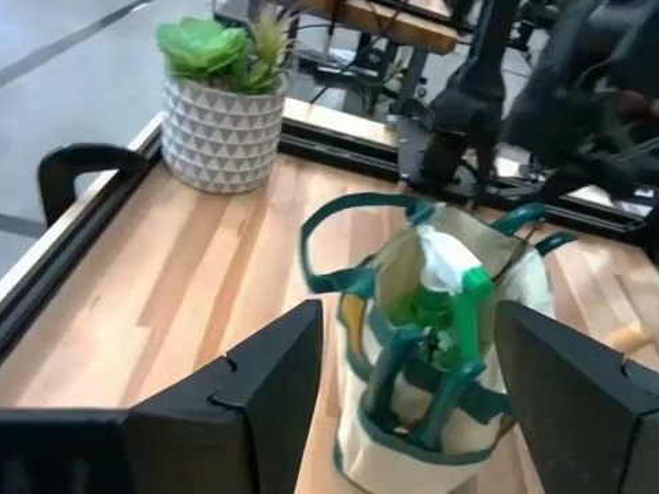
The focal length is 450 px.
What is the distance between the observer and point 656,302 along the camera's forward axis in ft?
1.90

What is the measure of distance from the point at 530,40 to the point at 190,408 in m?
1.79

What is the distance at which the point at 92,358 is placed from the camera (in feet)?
1.16

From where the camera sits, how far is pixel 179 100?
0.47 metres

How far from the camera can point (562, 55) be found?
1.120 feet

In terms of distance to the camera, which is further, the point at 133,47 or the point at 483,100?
the point at 133,47

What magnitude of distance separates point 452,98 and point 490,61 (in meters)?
0.06

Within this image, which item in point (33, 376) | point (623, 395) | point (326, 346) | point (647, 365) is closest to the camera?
point (623, 395)

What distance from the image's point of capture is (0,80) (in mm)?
2251

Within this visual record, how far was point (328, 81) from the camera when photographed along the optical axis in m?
2.74

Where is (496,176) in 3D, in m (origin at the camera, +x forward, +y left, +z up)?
(0.697, -0.270, 0.114)

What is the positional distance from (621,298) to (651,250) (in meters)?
0.17

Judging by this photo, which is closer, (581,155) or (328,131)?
(581,155)

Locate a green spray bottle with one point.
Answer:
[451,280]

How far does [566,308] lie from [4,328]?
558 mm

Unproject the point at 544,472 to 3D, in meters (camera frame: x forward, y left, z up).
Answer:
(0.080, -0.041, -0.043)

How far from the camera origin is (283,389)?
0.07 metres

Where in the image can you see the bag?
[418,345]

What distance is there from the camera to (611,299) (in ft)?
1.82
